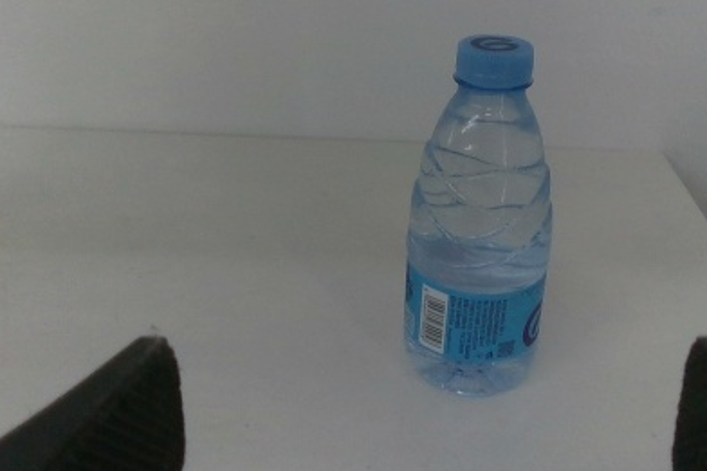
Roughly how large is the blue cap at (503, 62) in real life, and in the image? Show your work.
Real size ≈ 3.1 cm
Edge pixels: (456, 59), (532, 65)
Size in the image = √((532 − 456)² + (65 − 59)²) = 76 px
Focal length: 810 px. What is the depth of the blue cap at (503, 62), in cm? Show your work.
Depth = focal length × real size / size in the image = 810 × 3.1 / 76 = 33.0 cm
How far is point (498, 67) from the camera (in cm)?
32.6
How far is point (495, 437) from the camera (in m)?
0.36
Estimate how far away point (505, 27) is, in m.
0.60
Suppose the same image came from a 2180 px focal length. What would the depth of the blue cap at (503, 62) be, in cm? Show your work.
Depth = focal length × real size / size in the image = 2180 × 3.1 / 76 = 88.9 cm
